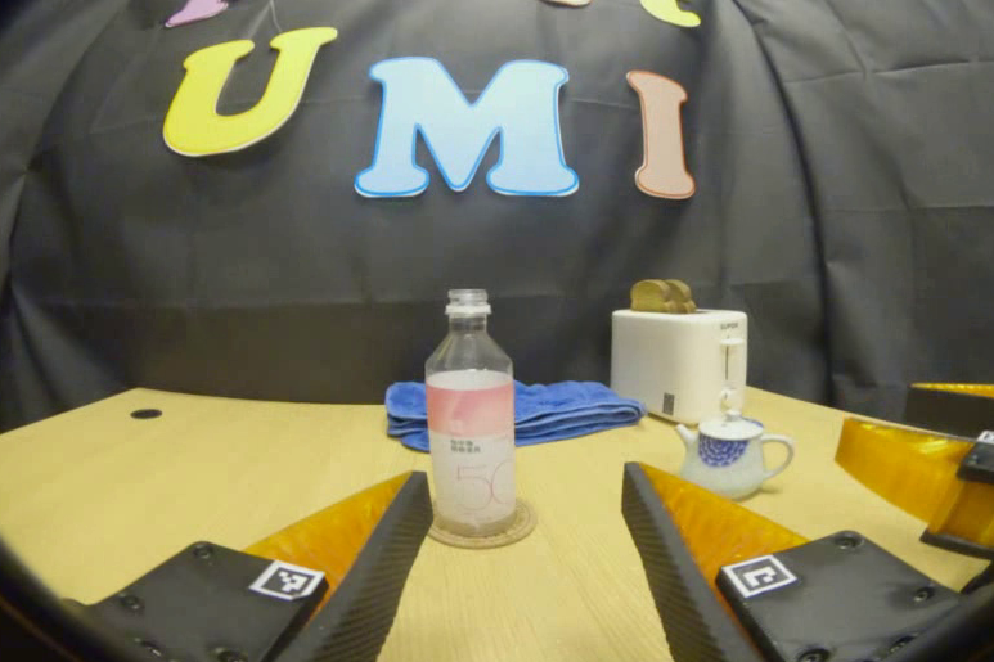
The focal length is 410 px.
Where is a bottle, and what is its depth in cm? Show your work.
Location: (467, 369)
Edges: (427, 413), (513, 412)
Apparent span = √((513 − 427)² + (413 − 412)²) = 86 px
Actual span ≈ 5.4 cm
Distance from the camera = focal length × actual span / apparent span = 410 × 5.4 / 86 = 25.7 cm
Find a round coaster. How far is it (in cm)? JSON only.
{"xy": [524, 521], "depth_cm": 26.5}
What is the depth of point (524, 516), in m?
0.274
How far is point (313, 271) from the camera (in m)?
0.546
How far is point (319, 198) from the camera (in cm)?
54.5
